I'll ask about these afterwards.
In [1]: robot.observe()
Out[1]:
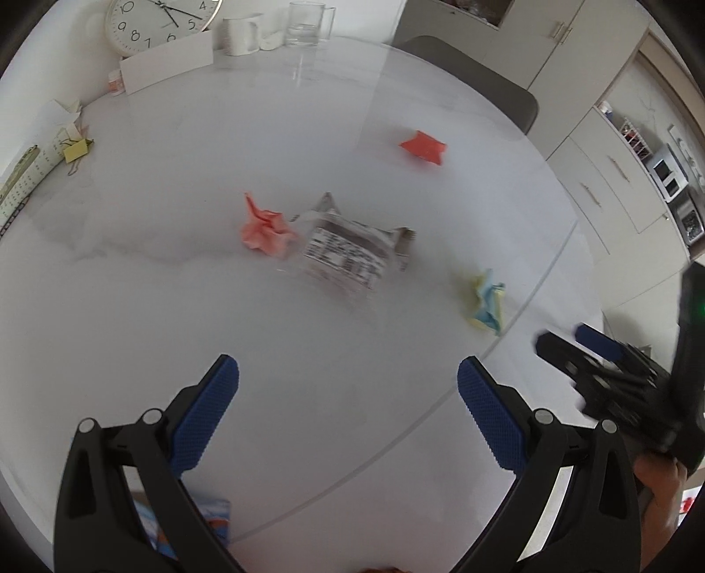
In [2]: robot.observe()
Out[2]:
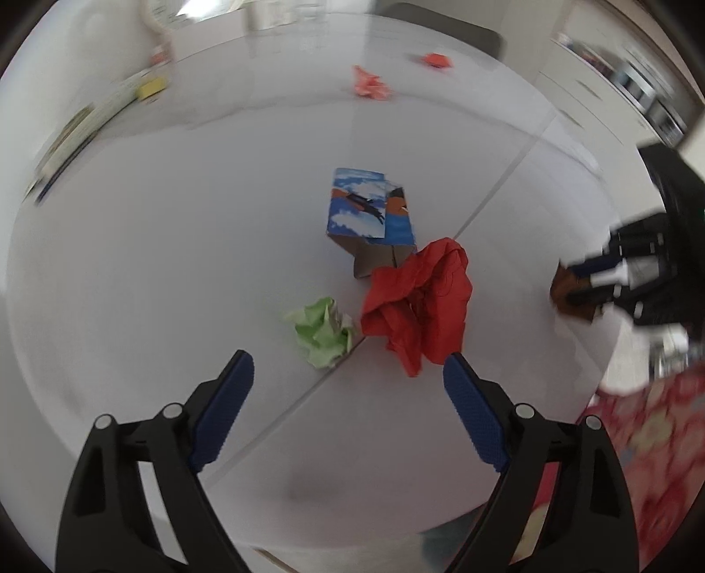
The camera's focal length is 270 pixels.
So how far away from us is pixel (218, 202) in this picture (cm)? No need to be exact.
20 cm.
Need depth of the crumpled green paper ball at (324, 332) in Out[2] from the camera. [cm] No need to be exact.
15 cm.
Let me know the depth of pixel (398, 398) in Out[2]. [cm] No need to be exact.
16 cm.
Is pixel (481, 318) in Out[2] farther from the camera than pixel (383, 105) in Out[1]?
Nope.
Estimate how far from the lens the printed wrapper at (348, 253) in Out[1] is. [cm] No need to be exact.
20 cm.
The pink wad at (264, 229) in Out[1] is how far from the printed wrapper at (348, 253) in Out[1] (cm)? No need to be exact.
7 cm.
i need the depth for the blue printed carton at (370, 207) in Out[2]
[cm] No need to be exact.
14 cm.
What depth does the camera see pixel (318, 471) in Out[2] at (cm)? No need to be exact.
14 cm.
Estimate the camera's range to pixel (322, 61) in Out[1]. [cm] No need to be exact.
41 cm.
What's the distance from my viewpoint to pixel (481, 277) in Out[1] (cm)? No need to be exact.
26 cm.
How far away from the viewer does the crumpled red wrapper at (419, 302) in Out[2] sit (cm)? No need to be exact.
15 cm.
